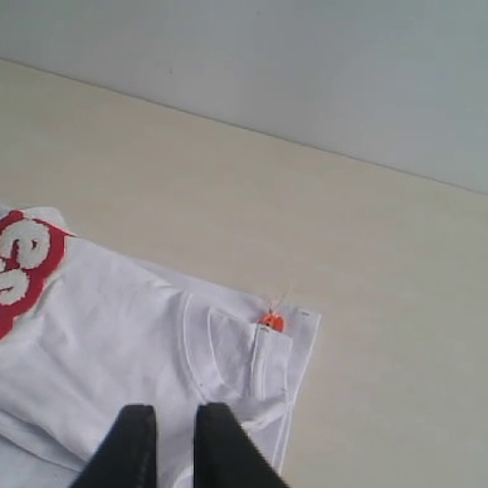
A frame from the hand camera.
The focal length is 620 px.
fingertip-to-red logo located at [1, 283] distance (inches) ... 14.9
